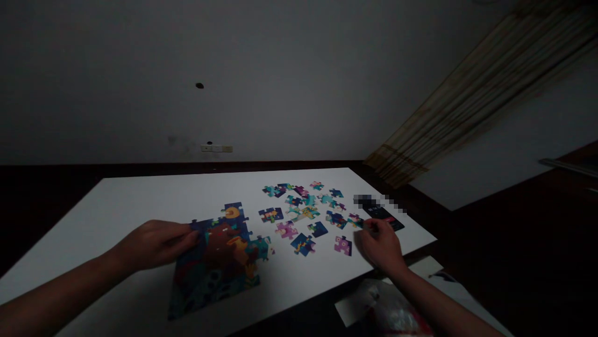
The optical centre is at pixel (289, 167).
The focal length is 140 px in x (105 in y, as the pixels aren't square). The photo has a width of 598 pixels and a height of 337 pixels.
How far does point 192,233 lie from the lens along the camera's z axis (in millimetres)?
264

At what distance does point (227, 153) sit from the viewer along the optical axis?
1.372 m

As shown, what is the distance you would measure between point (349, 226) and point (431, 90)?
207.0 centimetres

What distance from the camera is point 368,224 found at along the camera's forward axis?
40.0cm

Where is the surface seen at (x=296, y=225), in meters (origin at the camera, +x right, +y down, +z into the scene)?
(0.019, 0.208, 0.387)

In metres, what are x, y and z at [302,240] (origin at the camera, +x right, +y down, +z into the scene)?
(0.032, 0.239, 0.353)

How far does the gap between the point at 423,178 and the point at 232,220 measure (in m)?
2.099

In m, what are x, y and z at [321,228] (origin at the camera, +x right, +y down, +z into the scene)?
(0.087, 0.224, 0.393)

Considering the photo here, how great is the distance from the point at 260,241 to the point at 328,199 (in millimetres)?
272

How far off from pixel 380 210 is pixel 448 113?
173.1 centimetres

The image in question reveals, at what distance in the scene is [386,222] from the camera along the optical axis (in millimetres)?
376

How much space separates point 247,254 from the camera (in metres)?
0.301

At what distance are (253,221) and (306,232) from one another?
14.4 centimetres

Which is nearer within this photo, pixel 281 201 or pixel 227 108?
pixel 281 201

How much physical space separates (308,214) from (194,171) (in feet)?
4.064

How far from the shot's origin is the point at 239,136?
4.629 feet

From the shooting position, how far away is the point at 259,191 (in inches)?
18.57

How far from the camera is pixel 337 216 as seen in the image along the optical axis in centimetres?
44.1

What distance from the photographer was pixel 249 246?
31.7 centimetres
